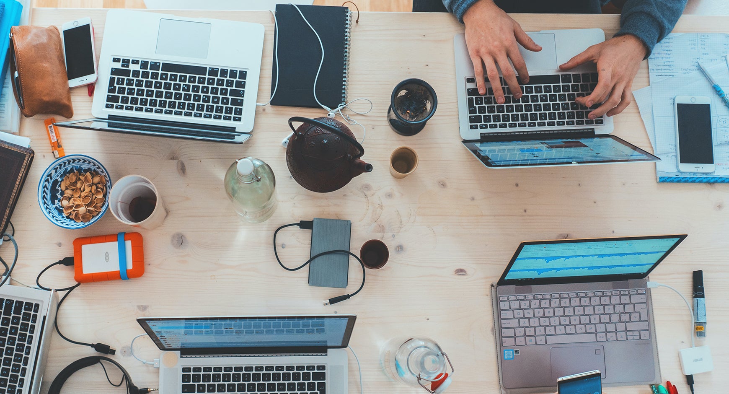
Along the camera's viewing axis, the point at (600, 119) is 946 mm out.
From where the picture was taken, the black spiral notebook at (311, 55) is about 949 mm away.
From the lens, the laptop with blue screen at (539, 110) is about 939 mm away.
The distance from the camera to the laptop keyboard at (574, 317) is 899 mm.
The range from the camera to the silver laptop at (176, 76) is 901 mm.
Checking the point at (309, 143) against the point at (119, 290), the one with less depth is the point at (309, 143).
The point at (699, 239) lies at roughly 943 mm from the camera.
